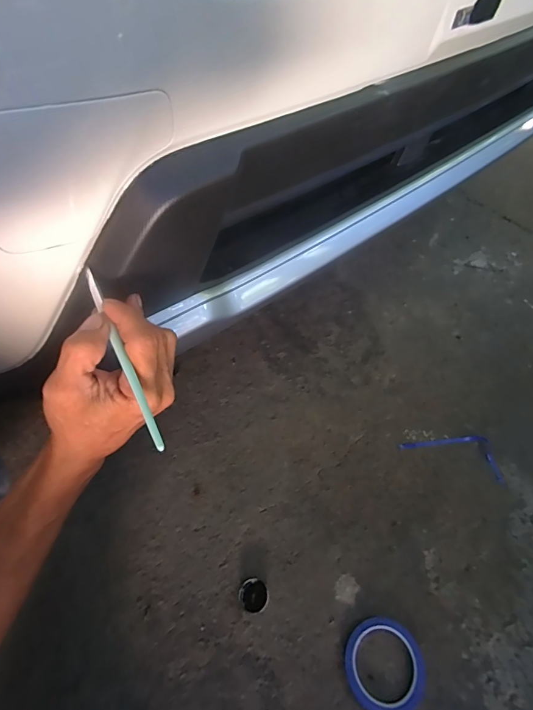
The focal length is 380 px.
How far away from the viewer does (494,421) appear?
70.3cm

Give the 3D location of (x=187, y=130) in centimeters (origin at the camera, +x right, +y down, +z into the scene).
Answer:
(-5.3, -15.0, 25.2)

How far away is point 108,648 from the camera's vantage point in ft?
1.684

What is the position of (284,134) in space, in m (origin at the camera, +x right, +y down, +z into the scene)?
(0.014, -0.172, 0.293)

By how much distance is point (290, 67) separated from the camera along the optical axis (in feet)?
0.850

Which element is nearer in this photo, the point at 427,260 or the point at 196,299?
the point at 196,299

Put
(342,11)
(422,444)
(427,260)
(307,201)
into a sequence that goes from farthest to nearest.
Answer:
(427,260) > (422,444) > (307,201) > (342,11)

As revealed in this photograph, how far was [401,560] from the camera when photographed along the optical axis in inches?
22.58

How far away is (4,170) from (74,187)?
1.38 inches

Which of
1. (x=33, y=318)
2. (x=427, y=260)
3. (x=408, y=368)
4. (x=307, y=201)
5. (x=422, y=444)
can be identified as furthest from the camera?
(x=427, y=260)

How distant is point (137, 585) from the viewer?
0.554m

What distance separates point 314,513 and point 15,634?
1.427 feet

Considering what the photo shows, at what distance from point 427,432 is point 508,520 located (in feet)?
0.580

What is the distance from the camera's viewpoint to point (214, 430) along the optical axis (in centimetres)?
69.1

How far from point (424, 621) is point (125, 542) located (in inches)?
17.50

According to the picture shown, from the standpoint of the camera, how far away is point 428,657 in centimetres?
50.8

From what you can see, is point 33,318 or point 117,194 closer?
point 117,194

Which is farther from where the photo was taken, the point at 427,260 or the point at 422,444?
the point at 427,260

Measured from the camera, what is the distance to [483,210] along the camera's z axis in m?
1.083

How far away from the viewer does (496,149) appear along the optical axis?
619 mm

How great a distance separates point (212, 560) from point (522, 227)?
1.141m

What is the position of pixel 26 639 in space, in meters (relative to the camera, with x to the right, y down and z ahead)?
(-0.316, 0.376, 0.515)

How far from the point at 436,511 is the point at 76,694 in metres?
0.555
